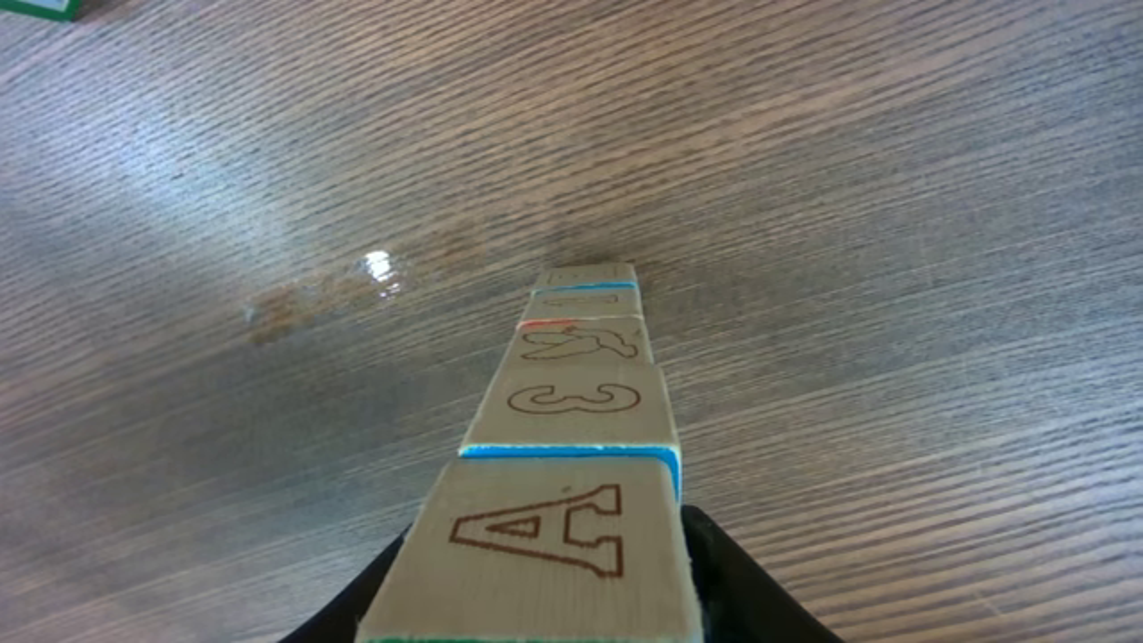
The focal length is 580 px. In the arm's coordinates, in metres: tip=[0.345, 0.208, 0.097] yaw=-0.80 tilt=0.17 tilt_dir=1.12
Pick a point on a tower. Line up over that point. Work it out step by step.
Tower: pixel (572, 402)
Going straight down, the gripper lands at: (586, 337)
Offset right in the image ≈ 0.002 m
Offset up in the image ≈ 0.023 m, ignoring height (the point only appears below the landing spot because of the viewpoint)
Image right, in the arm's axes = (cos(yaw), sin(yaw)) = (cos(-0.80), sin(-0.80)) = (0.697, -0.717)
Image up, in the arm's axes = (-sin(yaw), cos(yaw)) = (0.717, 0.697)
Move = offset right · image right + offset up · image up = 0.002 · (0.697, -0.717) + 0.023 · (0.717, 0.697) = (0.018, 0.015) m
Target = tip + move = (0.345, 0.208) + (0.018, 0.015) = (0.363, 0.223) m
Distance to move = √(0.018² + 0.015²) = 0.023 m
Lined up to begin with (within 0.02 m)? 0.023 ≥ 0.02, so no
